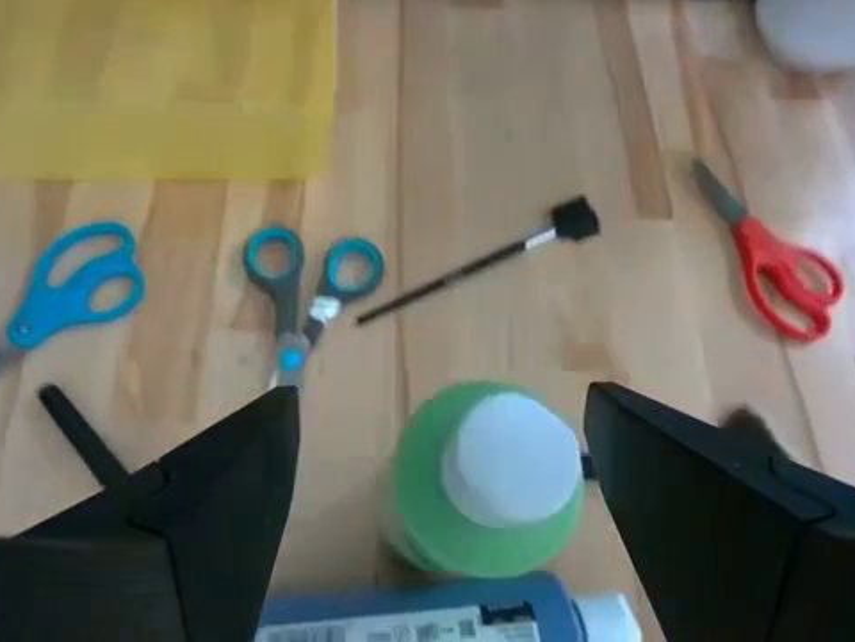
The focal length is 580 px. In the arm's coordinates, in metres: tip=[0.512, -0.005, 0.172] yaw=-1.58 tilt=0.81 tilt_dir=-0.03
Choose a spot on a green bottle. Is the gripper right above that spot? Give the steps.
Green bottle: pixel (481, 514)
Where the gripper would land: (448, 436)
Error right in the picture ≈ 0.007 m
Error up in the picture ≈ -0.015 m
Picture right, in the arm's axes = (cos(yaw), sin(yaw)) = (cos(-1.58), sin(-1.58)) = (-0.009, -1.000)
Picture up, in the arm's axes = (-sin(yaw), cos(yaw)) = (1.000, -0.009)
Move = error right × picture right + error up × picture up = 0.007 × (-0.009, -1.000) + (-0.015) × (1.000, -0.009) = (-0.015, -0.007) m
Target = tip + move = (0.512, -0.005) + (-0.015, -0.007) = (0.497, -0.012) m
Length of the move = √((-0.015)² + (-0.007)²) = 0.017 m
Lined up (within 0.02 m)? 0.017 < 0.02, so yes
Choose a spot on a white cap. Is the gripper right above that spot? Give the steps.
White cap: pixel (508, 466)
Where the gripper would land: (448, 436)
Error right in the picture ≈ 0.012 m
Error up in the picture ≈ -0.006 m
Picture right, in the arm's axes = (cos(yaw), sin(yaw)) = (cos(-1.58), sin(-1.58)) = (-0.009, -1.000)
Picture up, in the arm's axes = (-sin(yaw), cos(yaw)) = (1.000, -0.009)
Move = error right × picture right + error up × picture up = 0.012 × (-0.009, -1.000) + (-0.006) × (1.000, -0.009) = (-0.006, -0.012) m
Target = tip + move = (0.512, -0.005) + (-0.006, -0.012) = (0.506, -0.017) m
Length of the move = √((-0.006)² + (-0.012)²) = 0.013 m
Lined up (within 0.02 m)? 0.013 < 0.02, so yes
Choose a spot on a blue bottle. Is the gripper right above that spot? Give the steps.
Blue bottle: pixel (521, 609)
Where the gripper would land: (448, 436)
Error right in the picture ≈ 0.037 m
Error up in the picture ≈ -0.034 m
Picture right, in the arm's axes = (cos(yaw), sin(yaw)) = (cos(-1.58), sin(-1.58)) = (-0.009, -1.000)
Picture up, in the arm's axes = (-sin(yaw), cos(yaw)) = (1.000, -0.009)
Move = error right × picture right + error up × picture up = 0.037 × (-0.009, -1.000) + (-0.034) × (1.000, -0.009) = (-0.034, -0.037) m
Target = tip + move = (0.512, -0.005) + (-0.034, -0.037) = (0.478, -0.042) m
Length of the move = √((-0.034)² + (-0.037)²) = 0.050 m
Lined up (within 0.02 m)? 0.050 ≥ 0.02, so no
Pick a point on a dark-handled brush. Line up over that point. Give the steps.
Dark-handled brush: pixel (572, 214)
Where the gripper would land: (448, 436)
Error right in the picture ≈ 0.092 m
Error up in the picture ≈ 0.171 m
Picture right, in the arm's axes = (cos(yaw), sin(yaw)) = (cos(-1.58), sin(-1.58)) = (-0.009, -1.000)
Picture up, in the arm's axes = (-sin(yaw), cos(yaw)) = (1.000, -0.009)
Move = error right × picture right + error up × picture up = 0.092 × (-0.009, -1.000) + 0.171 × (1.000, -0.009) = (0.170, -0.094) m
Target = tip + move = (0.512, -0.005) + (0.170, -0.094) = (0.682, -0.099) m
Length of the move = √(0.170² + (-0.094)²) = 0.194 m
Lined up to begin with (within 0.02 m)? 0.194 ≥ 0.02, so no
